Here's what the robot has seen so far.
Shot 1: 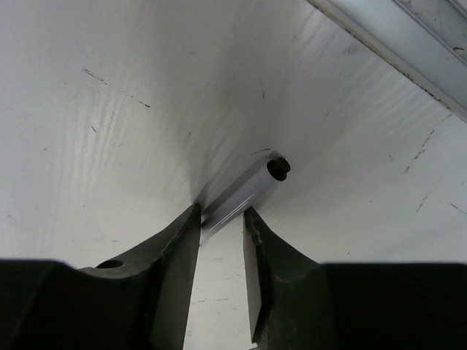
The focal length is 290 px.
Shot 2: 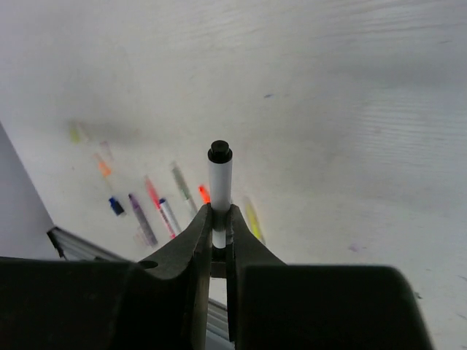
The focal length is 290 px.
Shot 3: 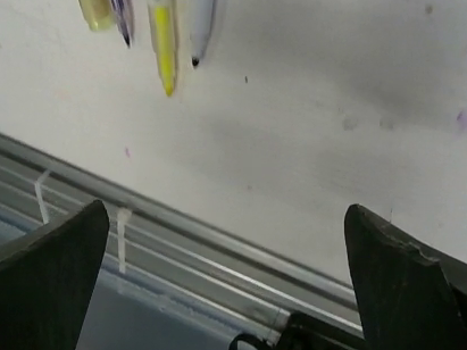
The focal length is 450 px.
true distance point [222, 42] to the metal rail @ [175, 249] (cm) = 16.0
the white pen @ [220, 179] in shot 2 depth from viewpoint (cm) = 11.9
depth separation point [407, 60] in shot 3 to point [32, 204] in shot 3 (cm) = 17.8
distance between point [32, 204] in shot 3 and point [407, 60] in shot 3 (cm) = 28.7
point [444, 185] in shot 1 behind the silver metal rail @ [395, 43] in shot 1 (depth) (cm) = 4.7
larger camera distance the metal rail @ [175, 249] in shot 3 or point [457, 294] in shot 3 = metal rail @ [175, 249] in shot 3
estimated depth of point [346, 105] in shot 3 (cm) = 18.2
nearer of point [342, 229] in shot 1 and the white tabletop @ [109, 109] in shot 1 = white tabletop @ [109, 109] in shot 1
